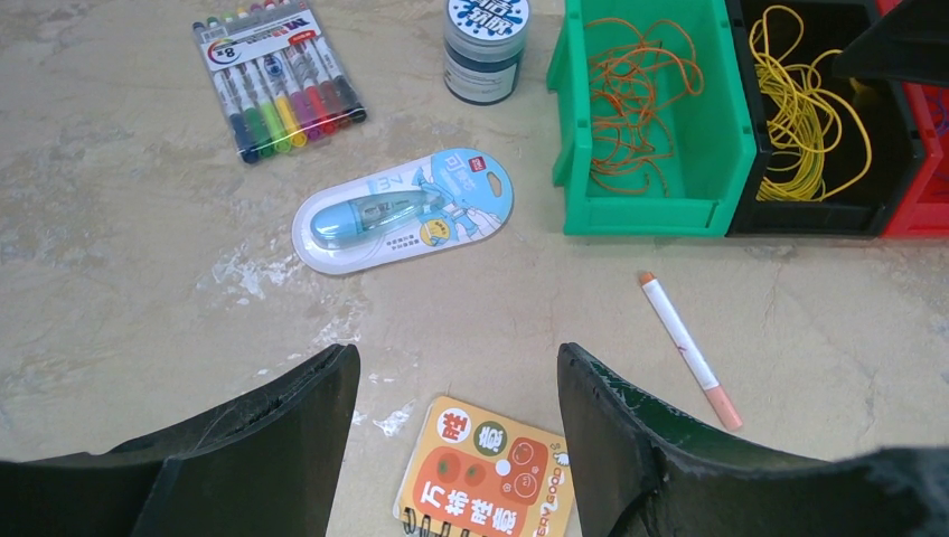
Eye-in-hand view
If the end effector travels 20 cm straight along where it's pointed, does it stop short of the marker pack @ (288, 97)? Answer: Yep
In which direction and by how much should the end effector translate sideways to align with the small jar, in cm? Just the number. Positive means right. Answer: 1.1
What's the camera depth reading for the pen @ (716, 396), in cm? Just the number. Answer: 33.7
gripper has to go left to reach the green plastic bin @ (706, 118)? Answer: Nope
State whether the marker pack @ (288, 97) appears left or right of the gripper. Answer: left
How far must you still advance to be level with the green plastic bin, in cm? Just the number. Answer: 24.5
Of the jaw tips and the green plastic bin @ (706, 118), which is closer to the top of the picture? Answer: The green plastic bin @ (706, 118)
